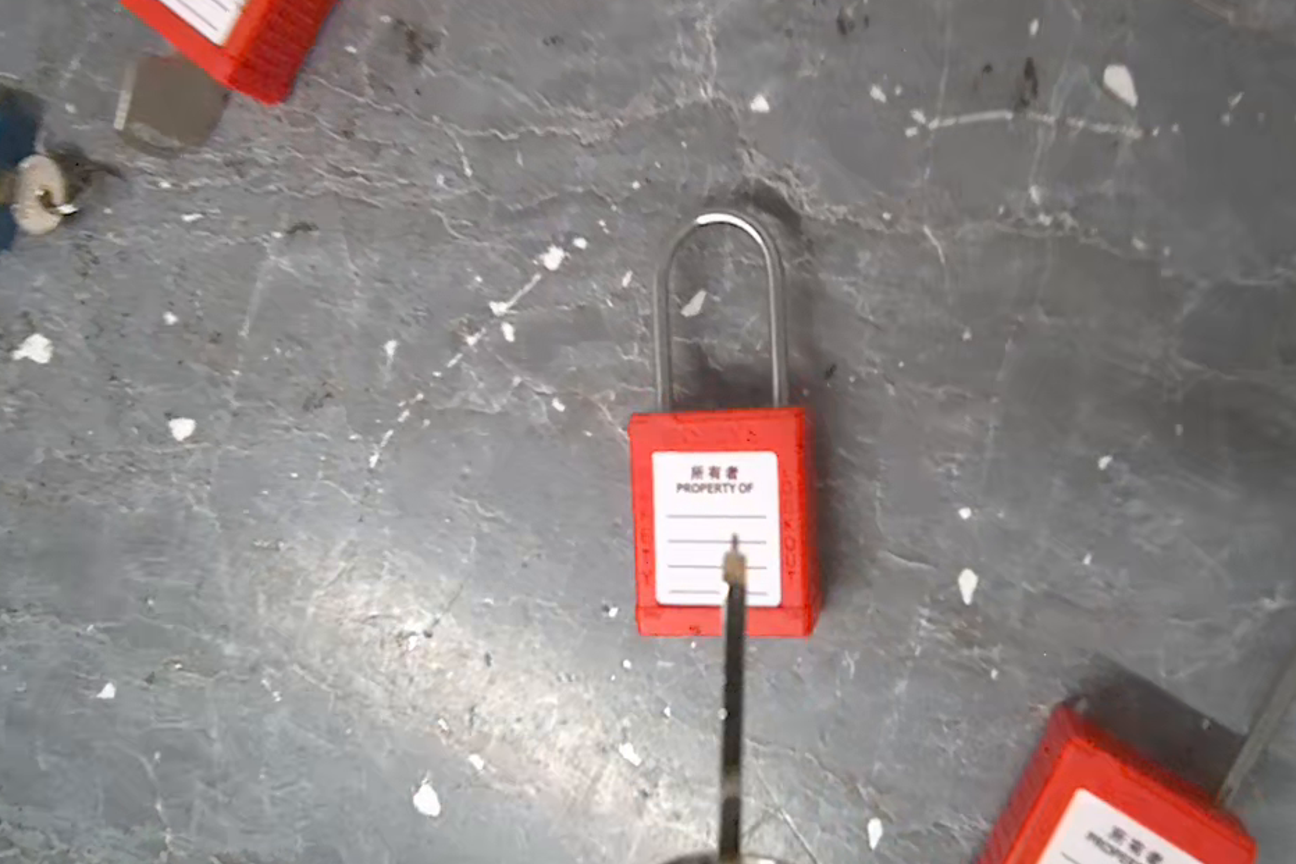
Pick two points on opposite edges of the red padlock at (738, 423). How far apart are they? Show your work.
True size ≈ 3.8 cm
Edges: (628, 428), (808, 421)
Size in the image = sqrt((808 - 628)^2 + (428 - 421)^2) = 180 px
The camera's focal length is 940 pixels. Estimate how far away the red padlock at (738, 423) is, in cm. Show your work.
Depth = focal length * true size / size in the image = 940 * 3.8 / 180 = 19.8 cm
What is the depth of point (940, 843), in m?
0.209
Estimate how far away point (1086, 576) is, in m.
0.202
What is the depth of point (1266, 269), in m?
0.193
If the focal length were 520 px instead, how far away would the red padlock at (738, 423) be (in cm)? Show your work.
Depth = focal length * true size / size in the image = 520 * 3.8 / 180 = 11.0 cm
